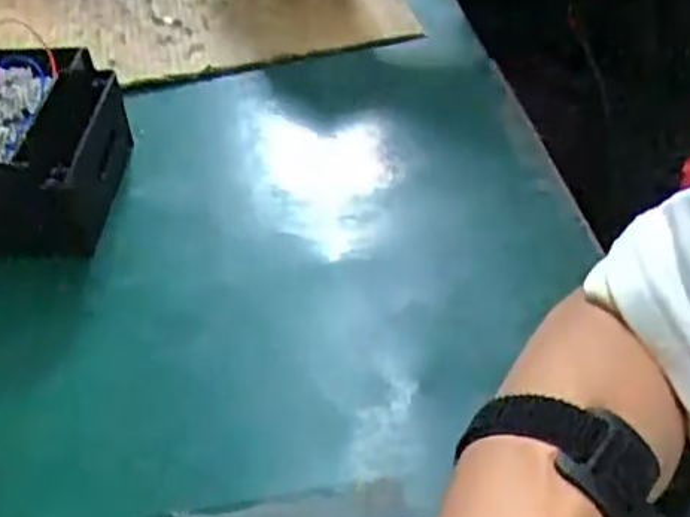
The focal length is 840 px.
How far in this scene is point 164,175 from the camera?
0.570m

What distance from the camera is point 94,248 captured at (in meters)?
0.514

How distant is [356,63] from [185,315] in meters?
0.272

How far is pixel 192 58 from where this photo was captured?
0.681 meters

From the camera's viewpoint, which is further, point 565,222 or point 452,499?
point 565,222

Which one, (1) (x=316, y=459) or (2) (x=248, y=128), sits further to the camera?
(2) (x=248, y=128)

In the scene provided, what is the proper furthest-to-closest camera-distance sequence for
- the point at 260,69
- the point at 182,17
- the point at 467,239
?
the point at 182,17, the point at 260,69, the point at 467,239

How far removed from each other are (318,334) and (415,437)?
0.091 m

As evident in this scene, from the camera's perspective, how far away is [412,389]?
1.376ft

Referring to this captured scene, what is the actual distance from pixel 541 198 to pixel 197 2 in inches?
15.47

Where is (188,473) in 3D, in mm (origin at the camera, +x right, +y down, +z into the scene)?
(-74, 102, 394)

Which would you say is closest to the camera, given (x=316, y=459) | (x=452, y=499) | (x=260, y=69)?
(x=452, y=499)

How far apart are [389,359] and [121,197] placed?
0.735 ft

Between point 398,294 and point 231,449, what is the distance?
13.8cm

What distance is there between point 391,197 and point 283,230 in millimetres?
70

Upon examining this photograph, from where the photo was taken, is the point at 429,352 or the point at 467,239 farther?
the point at 467,239

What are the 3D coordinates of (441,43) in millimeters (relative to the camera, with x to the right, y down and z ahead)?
(80, -177, 691)

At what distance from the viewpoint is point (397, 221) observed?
0.513 m

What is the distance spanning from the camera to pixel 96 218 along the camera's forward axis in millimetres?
521

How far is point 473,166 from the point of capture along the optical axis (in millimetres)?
575

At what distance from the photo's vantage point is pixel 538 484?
10.61 inches

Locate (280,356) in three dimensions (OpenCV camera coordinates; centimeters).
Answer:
(-3.5, 5.3, 45.1)

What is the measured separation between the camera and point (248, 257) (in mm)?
506
